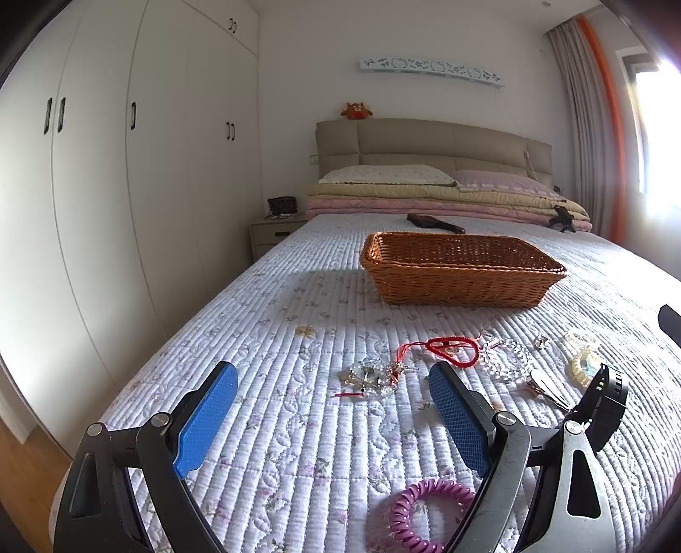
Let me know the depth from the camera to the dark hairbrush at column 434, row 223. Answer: About 84.2 cm.
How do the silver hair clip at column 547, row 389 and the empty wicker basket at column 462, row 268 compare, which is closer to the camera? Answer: The silver hair clip, I think.
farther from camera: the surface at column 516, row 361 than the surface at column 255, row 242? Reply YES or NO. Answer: NO
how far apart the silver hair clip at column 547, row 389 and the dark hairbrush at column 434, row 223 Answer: approx 77.2 cm
